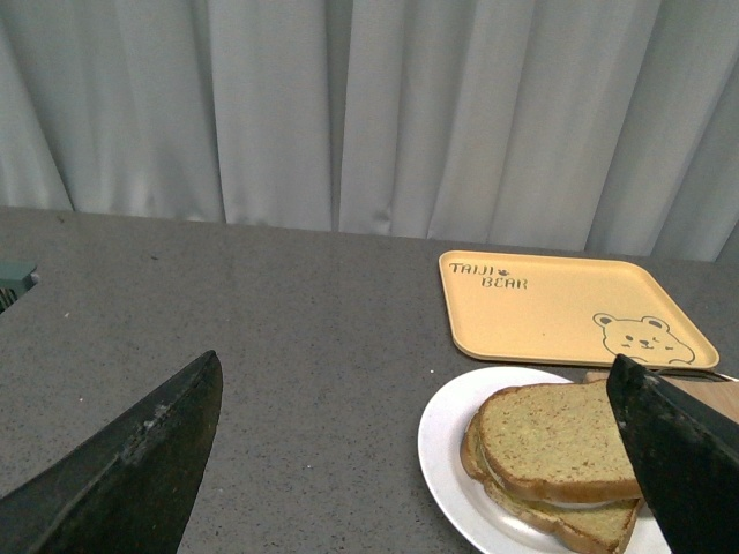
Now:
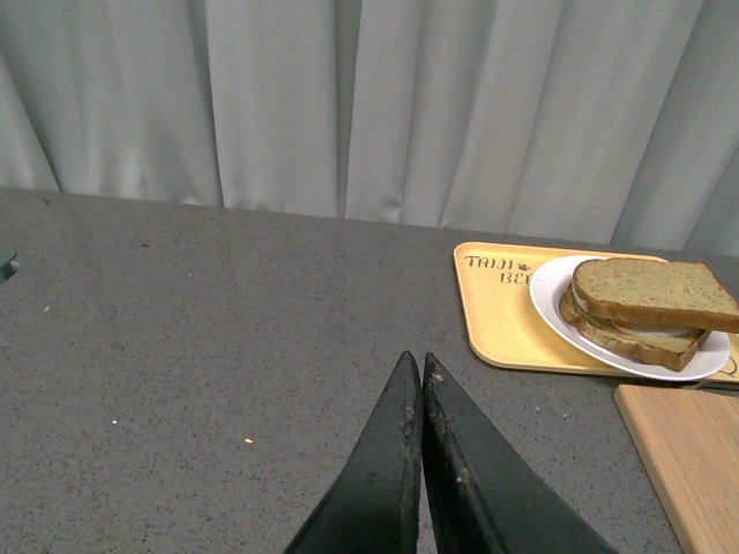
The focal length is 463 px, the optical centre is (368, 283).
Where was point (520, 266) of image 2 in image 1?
[500, 271]
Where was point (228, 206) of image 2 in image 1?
[230, 221]
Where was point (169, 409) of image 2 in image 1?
hidden
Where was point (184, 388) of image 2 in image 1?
hidden
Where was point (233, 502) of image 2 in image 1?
[241, 476]
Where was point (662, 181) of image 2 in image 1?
[628, 192]
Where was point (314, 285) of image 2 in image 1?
[311, 291]
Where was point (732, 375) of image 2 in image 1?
[690, 363]
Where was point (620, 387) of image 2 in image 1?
[588, 374]
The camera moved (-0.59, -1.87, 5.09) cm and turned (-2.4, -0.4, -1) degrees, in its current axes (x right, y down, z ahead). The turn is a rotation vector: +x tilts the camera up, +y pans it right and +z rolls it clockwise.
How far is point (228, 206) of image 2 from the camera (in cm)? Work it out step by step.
In image 1: (230, 221)
Lens distortion: small
Without the rotation = (230, 221) rotated by (2.4, 0.4, 1) degrees = (234, 199)
Parallax in y = 199 - 206 = -7 px, too small to triangulate
Estimated depth: about 71.0 cm
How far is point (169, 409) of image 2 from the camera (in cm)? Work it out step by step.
In image 1: hidden, so can't triangulate
Estimated depth: about 39.9 cm
